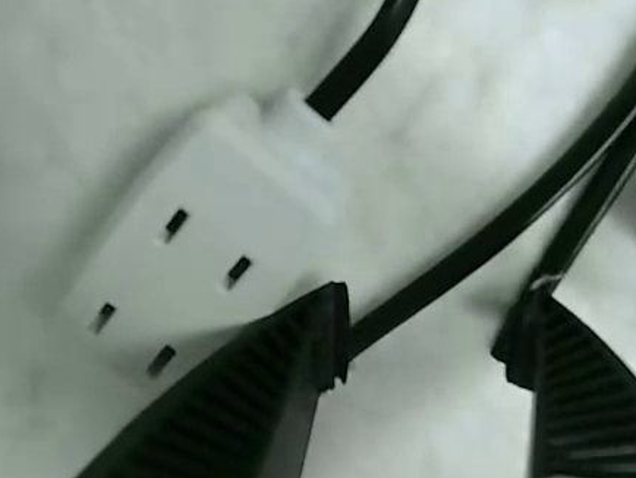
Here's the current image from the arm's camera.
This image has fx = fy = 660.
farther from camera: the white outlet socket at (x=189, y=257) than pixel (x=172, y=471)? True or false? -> True.
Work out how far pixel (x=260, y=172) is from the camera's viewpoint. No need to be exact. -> 106 mm.
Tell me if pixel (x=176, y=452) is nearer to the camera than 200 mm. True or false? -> True.
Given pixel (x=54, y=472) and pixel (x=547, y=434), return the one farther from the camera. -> Pixel (x=54, y=472).
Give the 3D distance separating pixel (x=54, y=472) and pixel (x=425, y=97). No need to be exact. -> 103 mm.
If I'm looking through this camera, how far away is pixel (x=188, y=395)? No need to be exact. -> 100 mm.
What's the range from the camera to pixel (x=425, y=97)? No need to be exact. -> 98 mm.
